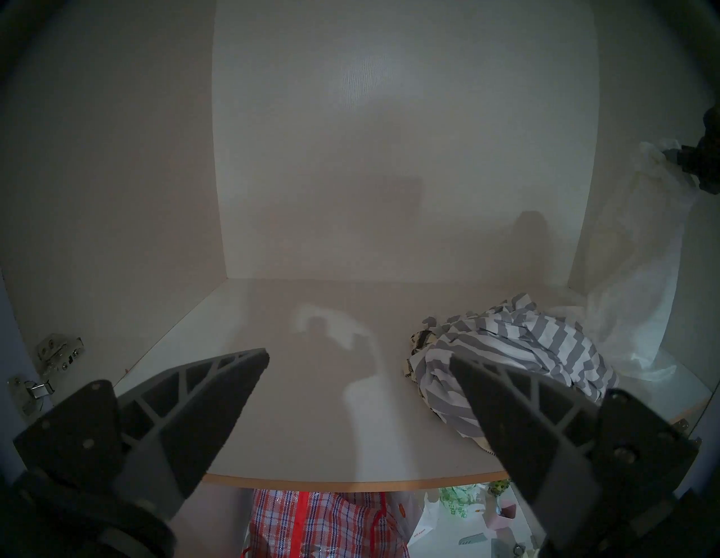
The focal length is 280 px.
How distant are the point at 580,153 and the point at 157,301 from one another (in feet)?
3.263

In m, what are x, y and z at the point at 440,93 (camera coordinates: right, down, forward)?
(0.183, -0.407, 0.560)

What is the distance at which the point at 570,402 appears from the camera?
0.205 ft

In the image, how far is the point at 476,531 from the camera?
67.3 cm

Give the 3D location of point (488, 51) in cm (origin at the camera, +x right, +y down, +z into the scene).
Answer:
(29.5, -51.0, 52.6)

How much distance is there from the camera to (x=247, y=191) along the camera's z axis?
616 mm

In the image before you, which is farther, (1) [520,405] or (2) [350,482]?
(2) [350,482]

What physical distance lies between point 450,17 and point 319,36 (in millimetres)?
293

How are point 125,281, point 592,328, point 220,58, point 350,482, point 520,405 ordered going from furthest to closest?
point 220,58
point 592,328
point 125,281
point 350,482
point 520,405

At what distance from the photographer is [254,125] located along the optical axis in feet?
1.865

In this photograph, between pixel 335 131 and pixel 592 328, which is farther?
pixel 335 131

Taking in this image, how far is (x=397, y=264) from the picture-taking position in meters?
0.693

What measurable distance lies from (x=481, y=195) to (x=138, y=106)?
699mm

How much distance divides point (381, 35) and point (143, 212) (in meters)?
0.581

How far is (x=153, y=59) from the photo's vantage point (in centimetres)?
32.9

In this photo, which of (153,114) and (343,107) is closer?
(153,114)

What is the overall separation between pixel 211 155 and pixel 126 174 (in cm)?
27.0

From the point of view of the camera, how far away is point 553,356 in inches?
11.97

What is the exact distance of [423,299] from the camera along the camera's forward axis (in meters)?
0.627

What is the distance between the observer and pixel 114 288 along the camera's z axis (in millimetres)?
325

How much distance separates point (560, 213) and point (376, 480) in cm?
76.1

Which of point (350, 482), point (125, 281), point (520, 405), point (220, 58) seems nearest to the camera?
point (520, 405)

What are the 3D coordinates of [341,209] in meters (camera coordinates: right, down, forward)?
(-0.037, -0.160, 0.641)
